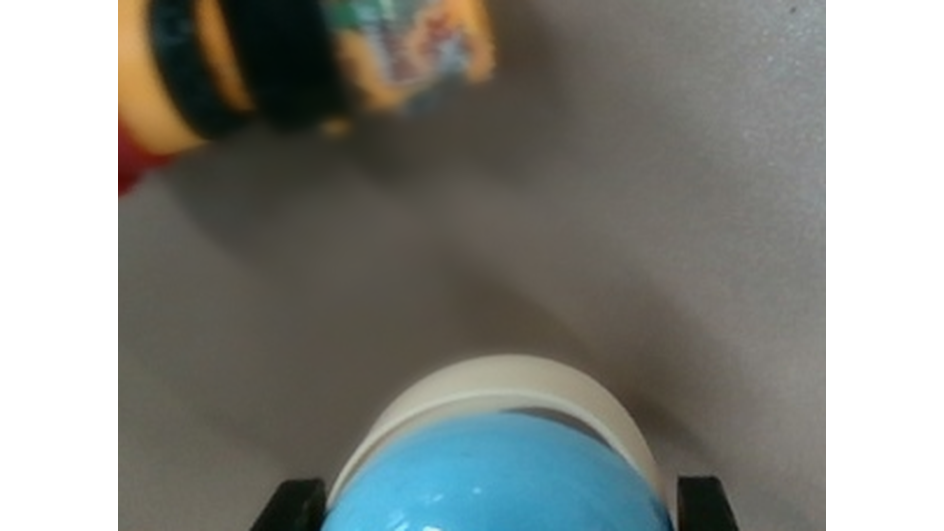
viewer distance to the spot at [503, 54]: 17 cm
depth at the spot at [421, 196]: 18 cm
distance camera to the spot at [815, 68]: 16 cm
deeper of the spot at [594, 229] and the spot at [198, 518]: The spot at [198, 518]
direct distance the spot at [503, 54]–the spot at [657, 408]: 8 cm
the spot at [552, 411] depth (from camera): 15 cm
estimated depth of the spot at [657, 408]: 18 cm
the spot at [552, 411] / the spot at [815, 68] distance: 8 cm
